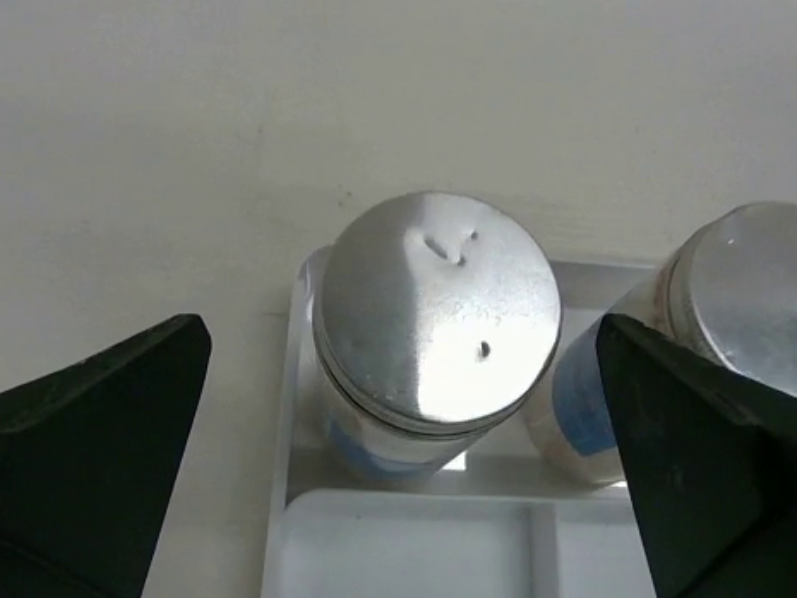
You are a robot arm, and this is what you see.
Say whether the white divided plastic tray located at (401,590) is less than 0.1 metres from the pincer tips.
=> No
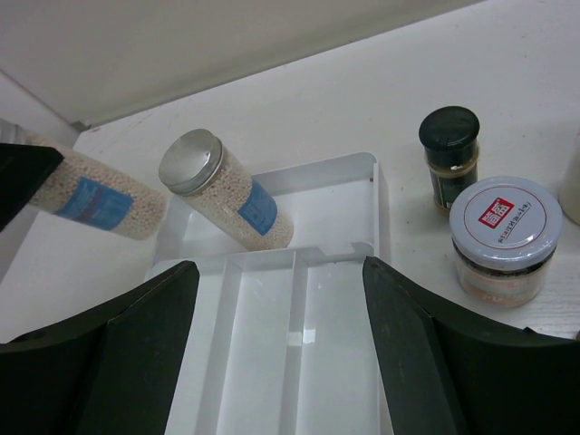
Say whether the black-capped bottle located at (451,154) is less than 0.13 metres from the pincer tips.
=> No
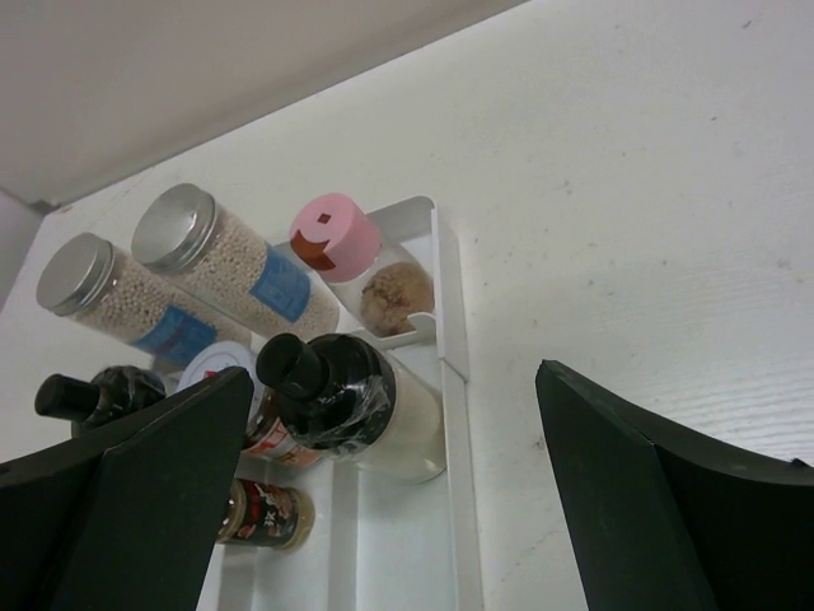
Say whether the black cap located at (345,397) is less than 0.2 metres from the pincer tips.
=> Yes
